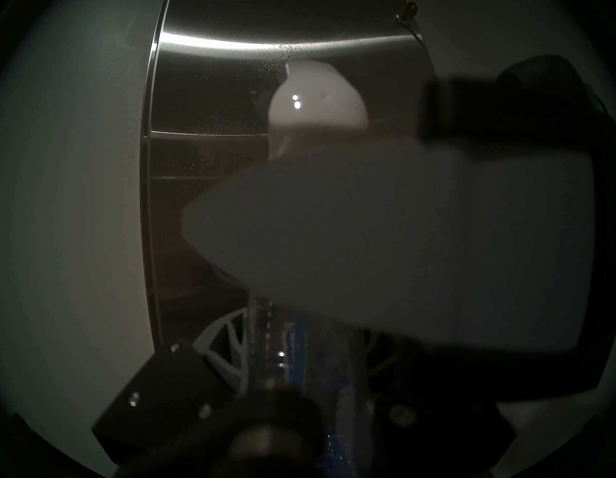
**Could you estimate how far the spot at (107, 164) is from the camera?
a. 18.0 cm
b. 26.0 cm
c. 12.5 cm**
a

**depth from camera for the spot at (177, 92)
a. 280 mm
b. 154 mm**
b

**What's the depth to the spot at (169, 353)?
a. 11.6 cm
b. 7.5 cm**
b

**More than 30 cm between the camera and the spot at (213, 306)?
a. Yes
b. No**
b

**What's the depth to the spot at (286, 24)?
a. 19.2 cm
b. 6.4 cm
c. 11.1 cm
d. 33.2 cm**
a

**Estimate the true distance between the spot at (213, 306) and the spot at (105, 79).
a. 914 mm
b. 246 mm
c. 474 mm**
b

